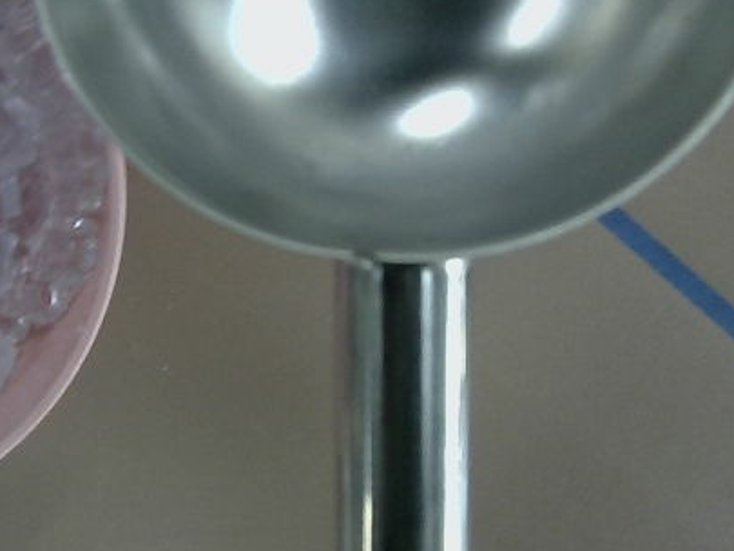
**Question:** Who is nearer to the camera, the point at 597,183 or the point at 109,223?
**Answer:** The point at 597,183.

**Question:** How far is the point at 133,42 from the point at 247,419? I need it in metres.
**Answer:** Approx. 0.245m.

**Question:** Is the point at 133,42 located more distant from the camera compared to the point at 247,419?
**Answer:** No.

**Question:** Tell me the distance from the viewpoint to the point at 729,381. I need it in metres.
**Answer:** Approx. 0.369m.

